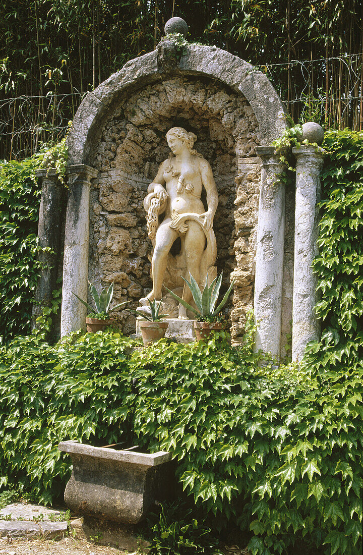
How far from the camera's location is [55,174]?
520 cm

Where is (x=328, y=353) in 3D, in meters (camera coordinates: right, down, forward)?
(1.18, 0.61, 3.88)

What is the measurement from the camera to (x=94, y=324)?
4691 mm

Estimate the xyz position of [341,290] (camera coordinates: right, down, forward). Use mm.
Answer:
(1321, 110, 3984)

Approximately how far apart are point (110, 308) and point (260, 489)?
2507 millimetres

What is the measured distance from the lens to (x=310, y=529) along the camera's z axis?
3352mm

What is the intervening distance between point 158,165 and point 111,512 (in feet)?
12.8

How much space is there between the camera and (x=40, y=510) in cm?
407

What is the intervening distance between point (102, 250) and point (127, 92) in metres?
1.73

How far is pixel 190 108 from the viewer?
5.36m

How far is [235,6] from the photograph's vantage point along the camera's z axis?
5914 millimetres

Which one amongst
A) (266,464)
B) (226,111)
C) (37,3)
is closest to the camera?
(266,464)

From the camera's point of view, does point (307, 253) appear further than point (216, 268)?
No

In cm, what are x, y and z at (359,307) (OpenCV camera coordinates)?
(140, 24, 381)

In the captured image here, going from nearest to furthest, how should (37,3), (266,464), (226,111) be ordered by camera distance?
1. (266,464)
2. (226,111)
3. (37,3)

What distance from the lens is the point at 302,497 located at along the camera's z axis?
3.33 meters

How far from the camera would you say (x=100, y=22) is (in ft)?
20.4

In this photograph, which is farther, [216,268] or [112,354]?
[216,268]

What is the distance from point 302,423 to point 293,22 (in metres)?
4.63

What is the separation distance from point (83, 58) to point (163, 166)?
209cm

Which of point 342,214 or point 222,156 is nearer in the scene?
point 342,214

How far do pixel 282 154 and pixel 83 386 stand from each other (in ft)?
8.89

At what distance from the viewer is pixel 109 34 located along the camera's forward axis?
628 cm
